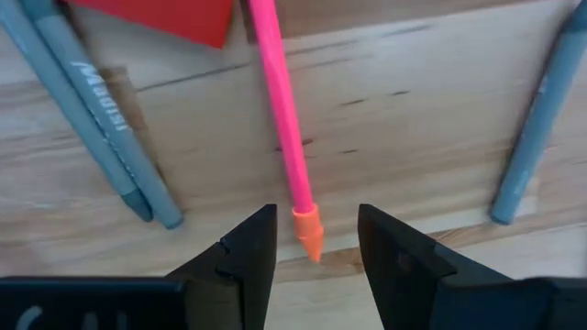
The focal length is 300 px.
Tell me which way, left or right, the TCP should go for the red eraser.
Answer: To reach the red eraser, the hand has to go left.
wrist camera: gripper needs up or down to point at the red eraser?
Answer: In the wrist camera image, pointing straight at the red eraser requires the gripper to move up.
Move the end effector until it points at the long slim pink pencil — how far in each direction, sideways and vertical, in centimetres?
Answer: Lining up the fingers on the long slim pink pencil means moving them 0.6 cm left and 0.0 cm up.
